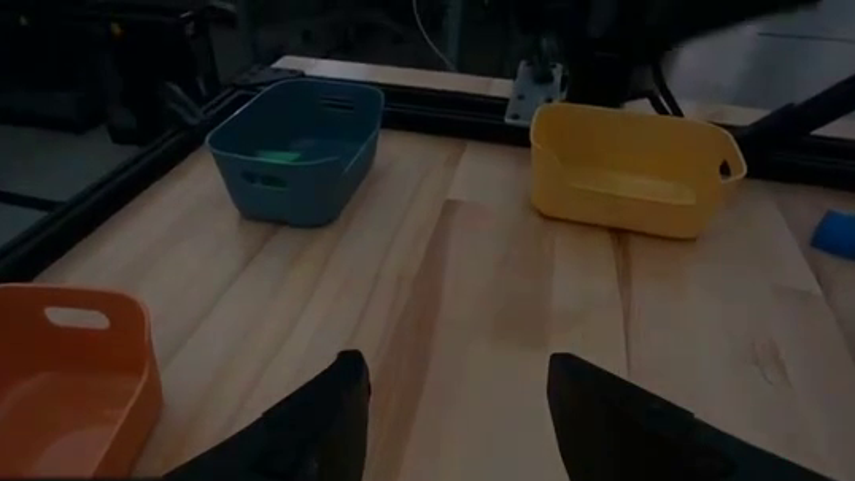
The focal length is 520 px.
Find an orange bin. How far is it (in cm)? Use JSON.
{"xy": [37, 399], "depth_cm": 26.0}
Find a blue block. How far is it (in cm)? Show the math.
Location: (841, 237)
Opposite edges: (834, 255), (850, 217)
Apparent size = √((850 - 834)² + (255 - 217)²) = 41 px
Real size ≈ 3.1 cm
Depth = focal length × real size / apparent size = 520 × 3.1 / 41 = 39.3 cm
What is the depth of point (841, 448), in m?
0.259
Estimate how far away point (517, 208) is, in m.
0.418
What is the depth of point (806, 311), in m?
0.336
